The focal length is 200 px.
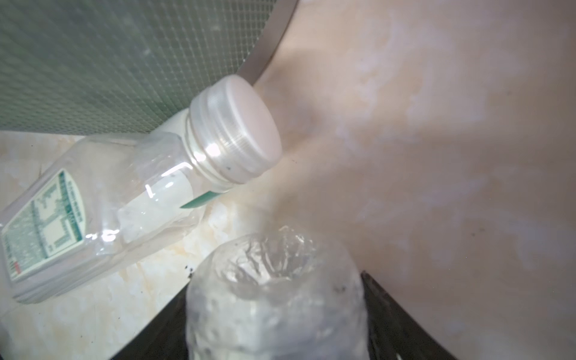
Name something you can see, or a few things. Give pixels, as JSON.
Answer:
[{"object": "clear white-labelled bottle", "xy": [93, 202]}]

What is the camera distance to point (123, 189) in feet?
0.28

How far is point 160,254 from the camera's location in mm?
150

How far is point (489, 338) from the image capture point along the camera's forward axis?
3.16 inches

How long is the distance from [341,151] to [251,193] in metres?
0.06

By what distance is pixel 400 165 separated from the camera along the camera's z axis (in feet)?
0.30

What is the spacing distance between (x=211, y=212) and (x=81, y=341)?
20.2 cm

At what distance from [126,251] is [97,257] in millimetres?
10

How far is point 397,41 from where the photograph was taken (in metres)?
0.09

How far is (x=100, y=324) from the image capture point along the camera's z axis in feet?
0.59

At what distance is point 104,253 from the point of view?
0.277 ft

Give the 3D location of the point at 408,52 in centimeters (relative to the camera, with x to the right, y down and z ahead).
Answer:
(5.7, -4.9, 8.9)

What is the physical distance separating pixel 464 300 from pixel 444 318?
11 mm

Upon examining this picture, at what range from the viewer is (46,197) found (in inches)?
3.67

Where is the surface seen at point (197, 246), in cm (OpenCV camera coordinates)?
(-5.5, 4.8, 13.6)

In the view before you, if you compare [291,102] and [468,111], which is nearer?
[468,111]

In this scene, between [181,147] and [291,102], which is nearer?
[181,147]
